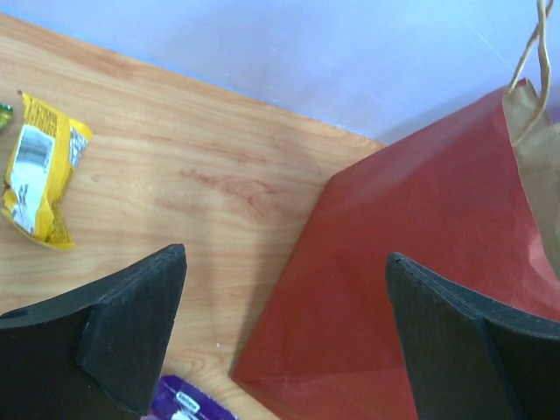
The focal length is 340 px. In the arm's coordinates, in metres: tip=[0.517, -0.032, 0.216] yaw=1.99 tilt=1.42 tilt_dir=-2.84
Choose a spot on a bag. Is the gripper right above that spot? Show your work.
Bag: at (429, 254)
Going straight down, the gripper lands at: (143, 322)
Gap right in the picture ≈ 0.133 m
Gap up in the picture ≈ 0.037 m
Picture right, in the arm's axes = (cos(yaw), sin(yaw)) = (cos(1.99), sin(1.99)) = (-0.407, 0.913)
Picture up, in the arm's axes = (-sin(yaw), cos(yaw)) = (-0.913, -0.407)
Move = gap right × picture right + gap up × picture up = 0.133 × (-0.407, 0.913) + 0.037 × (-0.913, -0.407) = (-0.088, 0.106) m
New position = tip + move = (0.517, -0.032) + (-0.088, 0.106) = (0.429, 0.074) m
Distance to move = √((-0.088)² + 0.106²) = 0.138 m
Lined up (within 0.02 m)? 0.138 ≥ 0.02, so no
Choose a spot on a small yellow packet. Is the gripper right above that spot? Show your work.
Small yellow packet: at (39, 171)
Going straight down, the gripper lands at: (143, 322)
Gap right in the picture ≈ -0.106 m
Gap up in the picture ≈ 0.081 m
Picture right, in the arm's axes = (cos(yaw), sin(yaw)) = (cos(1.99), sin(1.99)) = (-0.407, 0.913)
Picture up, in the arm's axes = (-sin(yaw), cos(yaw)) = (-0.913, -0.407)
Move = gap right × picture right + gap up × picture up = -0.106 × (-0.407, 0.913) + 0.081 × (-0.913, -0.407) = (-0.031, -0.130) m
New position = tip + move = (0.517, -0.032) + (-0.031, -0.130) = (0.486, -0.162) m
Distance to move = √((-0.031)² + (-0.130)²) = 0.134 m
Lined up (within 0.02 m)? 0.134 ≥ 0.02, so no
